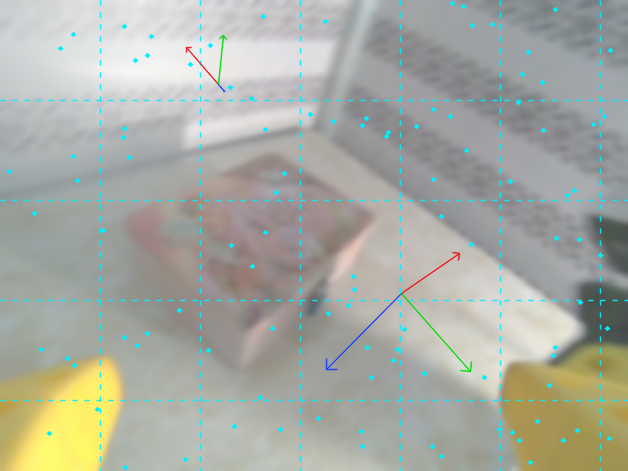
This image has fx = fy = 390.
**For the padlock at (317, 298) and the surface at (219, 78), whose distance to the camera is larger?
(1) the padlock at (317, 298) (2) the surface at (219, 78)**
(2)

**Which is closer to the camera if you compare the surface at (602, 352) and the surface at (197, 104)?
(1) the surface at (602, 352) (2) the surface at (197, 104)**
(1)

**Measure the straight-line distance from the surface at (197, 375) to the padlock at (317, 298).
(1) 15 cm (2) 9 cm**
(1)

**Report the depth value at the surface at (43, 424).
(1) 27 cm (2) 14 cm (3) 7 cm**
(3)

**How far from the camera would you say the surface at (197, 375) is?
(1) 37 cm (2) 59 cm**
(1)

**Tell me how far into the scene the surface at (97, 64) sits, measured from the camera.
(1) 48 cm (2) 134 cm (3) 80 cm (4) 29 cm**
(1)

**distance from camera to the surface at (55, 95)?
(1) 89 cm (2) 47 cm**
(2)

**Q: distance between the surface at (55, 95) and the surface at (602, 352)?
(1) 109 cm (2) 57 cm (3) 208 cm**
(2)

